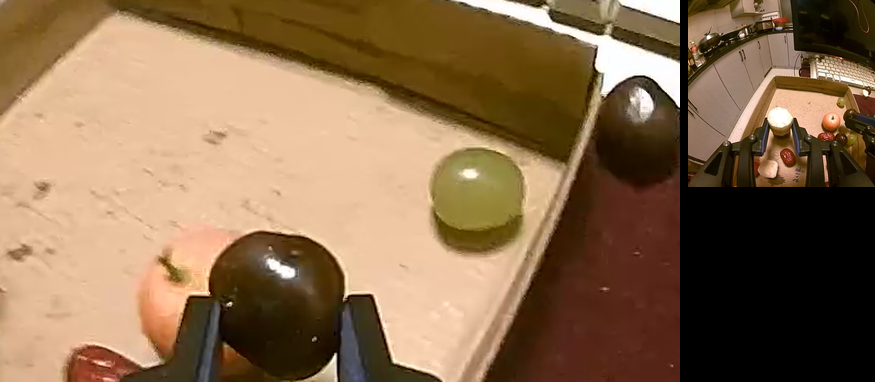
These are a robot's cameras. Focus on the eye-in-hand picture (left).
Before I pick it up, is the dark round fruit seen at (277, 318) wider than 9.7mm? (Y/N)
Y.
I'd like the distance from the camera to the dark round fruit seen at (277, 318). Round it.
Looks like 0.11m.
